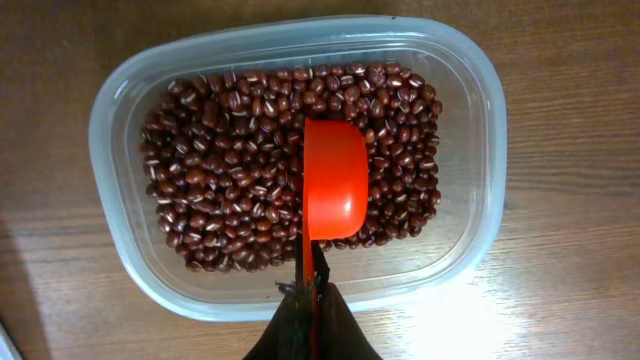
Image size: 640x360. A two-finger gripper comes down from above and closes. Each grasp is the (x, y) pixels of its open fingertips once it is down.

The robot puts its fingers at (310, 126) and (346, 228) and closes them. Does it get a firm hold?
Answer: No

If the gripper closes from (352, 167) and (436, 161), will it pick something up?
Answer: No

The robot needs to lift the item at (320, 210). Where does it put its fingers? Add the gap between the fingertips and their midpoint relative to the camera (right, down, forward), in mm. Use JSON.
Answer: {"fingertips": [[272, 179], [381, 179]], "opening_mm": 51, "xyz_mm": [5, 0, 147]}

